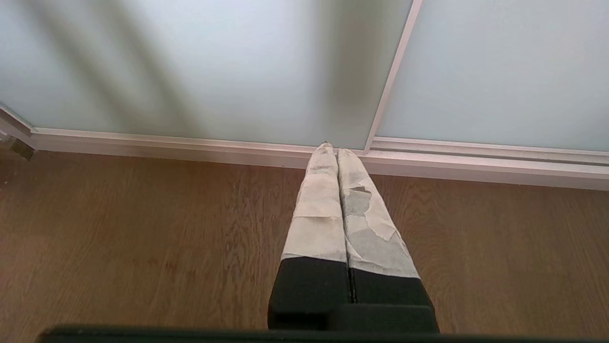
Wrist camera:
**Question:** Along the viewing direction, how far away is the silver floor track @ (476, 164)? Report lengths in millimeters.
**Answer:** 721 mm

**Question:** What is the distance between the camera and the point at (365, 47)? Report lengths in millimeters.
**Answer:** 455 mm

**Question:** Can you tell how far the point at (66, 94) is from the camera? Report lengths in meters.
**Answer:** 0.621 m

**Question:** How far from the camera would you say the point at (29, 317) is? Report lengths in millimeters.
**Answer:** 633 mm

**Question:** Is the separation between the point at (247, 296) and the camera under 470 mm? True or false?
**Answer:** False

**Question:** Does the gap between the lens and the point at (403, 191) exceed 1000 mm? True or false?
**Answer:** False

